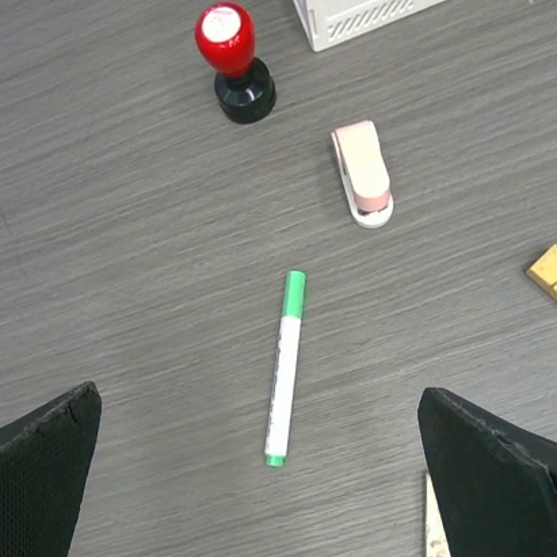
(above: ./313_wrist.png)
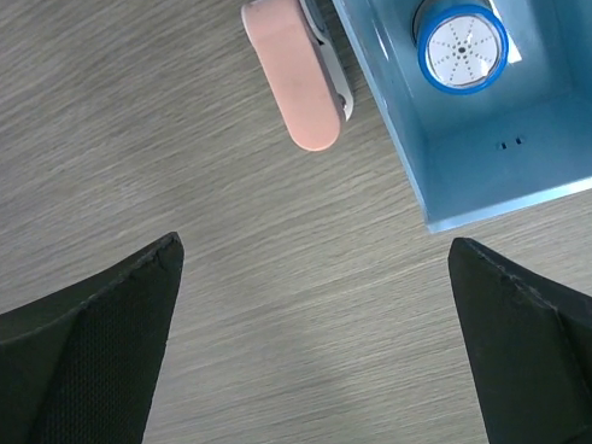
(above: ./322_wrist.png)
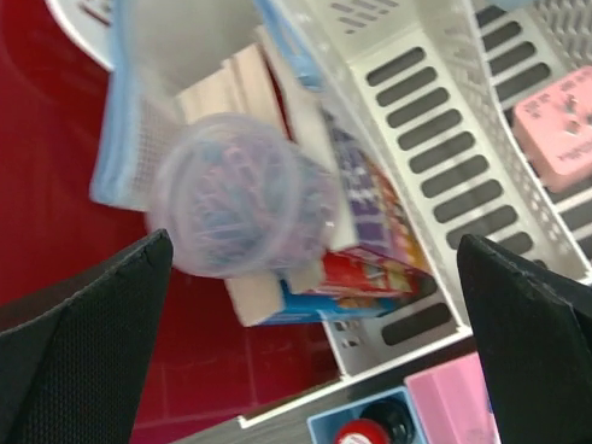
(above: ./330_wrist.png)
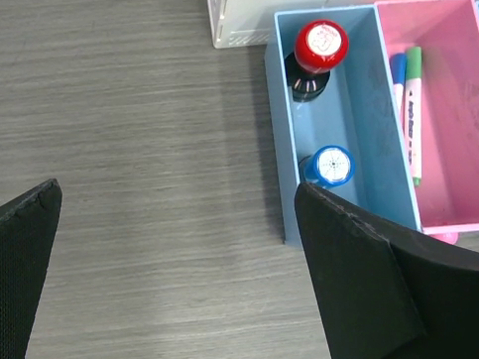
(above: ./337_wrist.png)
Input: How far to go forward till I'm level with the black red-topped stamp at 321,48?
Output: 0.138 meters
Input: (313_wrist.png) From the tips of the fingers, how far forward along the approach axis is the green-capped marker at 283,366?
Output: 0.112 meters
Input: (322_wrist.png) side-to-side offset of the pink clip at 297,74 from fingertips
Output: left by 0.009 meters
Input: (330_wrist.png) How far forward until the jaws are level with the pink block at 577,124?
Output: 0.147 meters
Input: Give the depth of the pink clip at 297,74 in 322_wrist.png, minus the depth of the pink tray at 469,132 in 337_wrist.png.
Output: -0.105 meters
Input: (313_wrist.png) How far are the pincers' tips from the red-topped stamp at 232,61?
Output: 0.248 meters
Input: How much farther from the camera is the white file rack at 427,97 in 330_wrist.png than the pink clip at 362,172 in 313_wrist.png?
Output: 0.103 meters
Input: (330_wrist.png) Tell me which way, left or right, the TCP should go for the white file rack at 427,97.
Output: right
